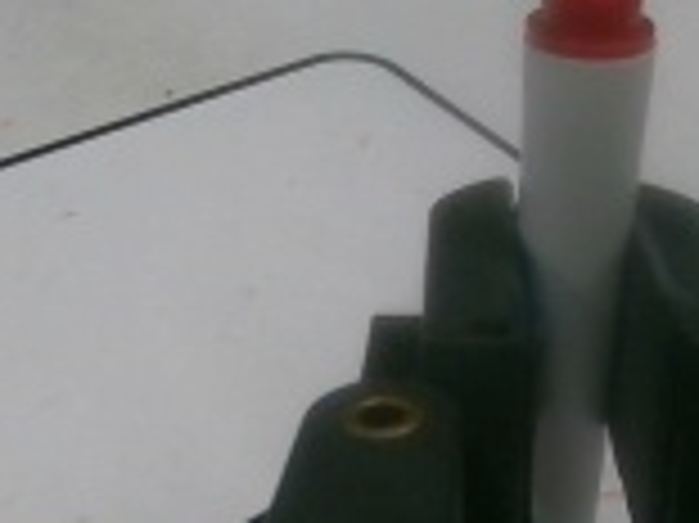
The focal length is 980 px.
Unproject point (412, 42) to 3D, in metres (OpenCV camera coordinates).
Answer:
(0.021, -0.071, 0.315)

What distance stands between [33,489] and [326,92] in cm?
14.4

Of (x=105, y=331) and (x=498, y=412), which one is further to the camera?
(x=105, y=331)

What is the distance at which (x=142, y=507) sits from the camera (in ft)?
0.60

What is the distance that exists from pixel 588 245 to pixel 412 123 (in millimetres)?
191

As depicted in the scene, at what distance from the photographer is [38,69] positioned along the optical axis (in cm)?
30.2

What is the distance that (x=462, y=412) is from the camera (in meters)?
0.08

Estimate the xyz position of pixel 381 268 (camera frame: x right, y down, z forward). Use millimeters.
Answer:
(8, 1, 230)

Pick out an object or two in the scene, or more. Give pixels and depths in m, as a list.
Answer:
- red-capped marker [579, 286]: 0.090 m

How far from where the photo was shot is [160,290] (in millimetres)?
225

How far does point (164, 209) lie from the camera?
246 millimetres

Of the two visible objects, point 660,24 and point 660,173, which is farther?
point 660,24

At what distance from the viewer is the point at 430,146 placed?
0.874ft

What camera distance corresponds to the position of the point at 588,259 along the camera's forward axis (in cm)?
8.8

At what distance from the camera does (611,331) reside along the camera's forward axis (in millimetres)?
92

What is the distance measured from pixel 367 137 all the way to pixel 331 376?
0.286 ft

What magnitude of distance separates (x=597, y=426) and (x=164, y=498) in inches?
4.25

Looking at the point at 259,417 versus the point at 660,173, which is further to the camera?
the point at 660,173
